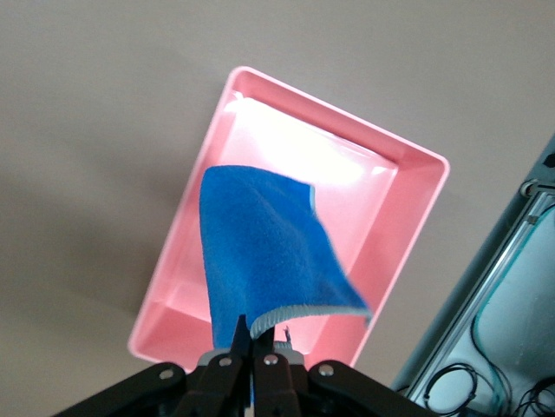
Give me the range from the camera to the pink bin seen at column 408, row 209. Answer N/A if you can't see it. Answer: roughly 386 millimeters
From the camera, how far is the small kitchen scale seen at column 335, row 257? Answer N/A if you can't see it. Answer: N/A
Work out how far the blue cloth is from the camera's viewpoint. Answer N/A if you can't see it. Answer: roughly 162 millimeters
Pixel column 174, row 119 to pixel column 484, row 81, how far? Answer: roughly 399 millimeters
